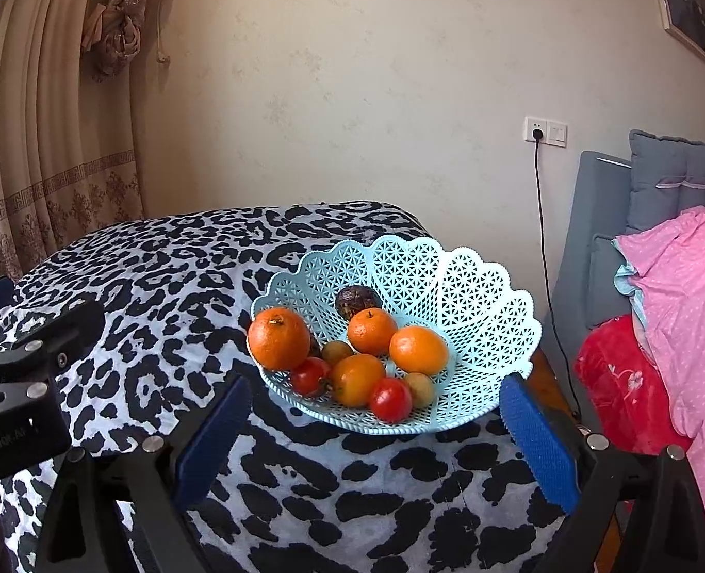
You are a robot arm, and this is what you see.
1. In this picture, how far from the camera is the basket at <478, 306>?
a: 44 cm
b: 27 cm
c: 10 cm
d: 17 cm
b: 27 cm
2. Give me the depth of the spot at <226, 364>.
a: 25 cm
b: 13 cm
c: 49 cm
a: 25 cm
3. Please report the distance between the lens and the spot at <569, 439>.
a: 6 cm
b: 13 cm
a: 6 cm
